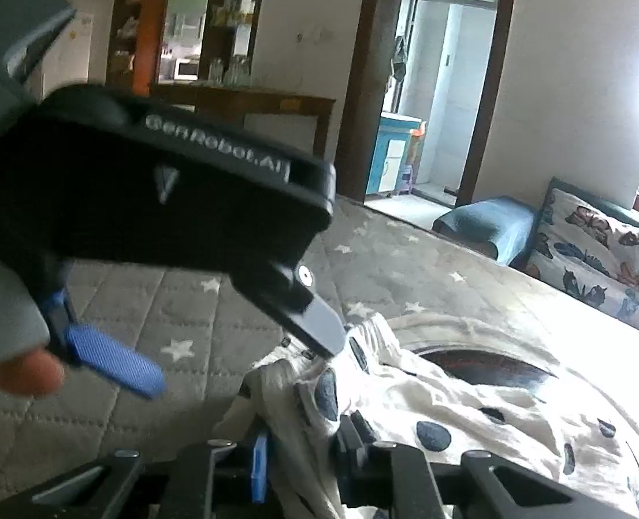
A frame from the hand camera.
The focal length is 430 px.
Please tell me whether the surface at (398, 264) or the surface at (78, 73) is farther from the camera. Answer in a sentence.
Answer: Out of the surface at (398, 264) and the surface at (78, 73), the one further from the camera is the surface at (78, 73).
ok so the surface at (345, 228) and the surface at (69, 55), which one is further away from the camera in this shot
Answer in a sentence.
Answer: Comparing the surface at (69, 55) and the surface at (345, 228), the more distant object is the surface at (69, 55).
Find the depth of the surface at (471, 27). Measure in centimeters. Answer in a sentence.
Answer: The depth of the surface at (471, 27) is 345 cm.
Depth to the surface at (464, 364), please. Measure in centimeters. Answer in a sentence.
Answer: Seen from the camera, the surface at (464, 364) lies at a depth of 31 cm.
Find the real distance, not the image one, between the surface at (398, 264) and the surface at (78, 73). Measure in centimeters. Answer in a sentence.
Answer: The estimated distance from the surface at (78, 73) to the surface at (398, 264) is 378 cm.
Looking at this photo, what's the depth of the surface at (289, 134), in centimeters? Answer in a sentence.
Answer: The z-distance from the camera to the surface at (289, 134) is 248 cm.
